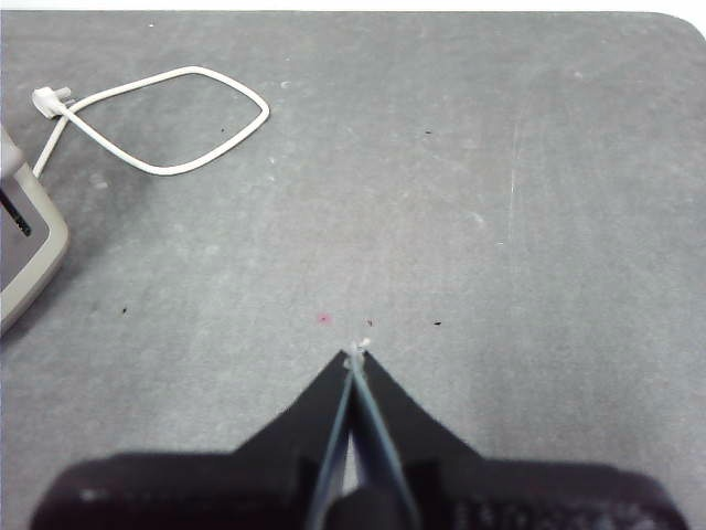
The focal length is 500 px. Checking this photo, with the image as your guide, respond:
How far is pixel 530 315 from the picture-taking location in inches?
15.18

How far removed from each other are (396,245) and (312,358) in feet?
0.417

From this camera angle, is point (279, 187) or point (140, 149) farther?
point (140, 149)

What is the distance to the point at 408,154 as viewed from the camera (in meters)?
0.511

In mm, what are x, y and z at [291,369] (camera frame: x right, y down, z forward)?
(-51, 77, 360)

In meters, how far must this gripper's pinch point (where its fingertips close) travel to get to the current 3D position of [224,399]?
0.242

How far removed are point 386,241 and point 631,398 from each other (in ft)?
0.717

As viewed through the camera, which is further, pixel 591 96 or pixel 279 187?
pixel 591 96

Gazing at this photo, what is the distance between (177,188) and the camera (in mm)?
480

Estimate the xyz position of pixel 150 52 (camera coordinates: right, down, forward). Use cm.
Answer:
(-27.0, -27.0, 63.9)

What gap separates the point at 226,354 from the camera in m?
0.367

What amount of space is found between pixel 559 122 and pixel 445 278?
0.841 ft

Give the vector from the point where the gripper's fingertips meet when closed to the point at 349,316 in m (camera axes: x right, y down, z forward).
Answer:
(-0.010, 0.015, 0.254)

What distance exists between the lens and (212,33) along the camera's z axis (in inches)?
26.31

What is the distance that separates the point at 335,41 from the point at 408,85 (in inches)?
5.37

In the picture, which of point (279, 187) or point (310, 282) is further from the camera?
point (279, 187)

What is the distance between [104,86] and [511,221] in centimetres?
49.1

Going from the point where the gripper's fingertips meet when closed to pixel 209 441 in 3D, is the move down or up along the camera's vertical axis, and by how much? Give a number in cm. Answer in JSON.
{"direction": "down", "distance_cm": 9.1}

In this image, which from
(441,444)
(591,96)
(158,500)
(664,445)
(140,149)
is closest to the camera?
(158,500)

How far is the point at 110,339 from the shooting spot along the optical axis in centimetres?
37.5

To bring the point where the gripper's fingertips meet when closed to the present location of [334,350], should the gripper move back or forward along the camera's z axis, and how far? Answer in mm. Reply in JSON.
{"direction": "forward", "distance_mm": 236}

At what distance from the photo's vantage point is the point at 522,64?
0.614 metres

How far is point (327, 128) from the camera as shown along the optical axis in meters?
0.538

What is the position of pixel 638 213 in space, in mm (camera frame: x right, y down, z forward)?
(250, -45, 453)

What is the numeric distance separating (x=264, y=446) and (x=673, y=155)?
1.816ft

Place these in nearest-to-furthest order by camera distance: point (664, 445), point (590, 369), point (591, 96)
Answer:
point (664, 445) → point (590, 369) → point (591, 96)

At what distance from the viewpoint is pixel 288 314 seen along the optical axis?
0.389 m
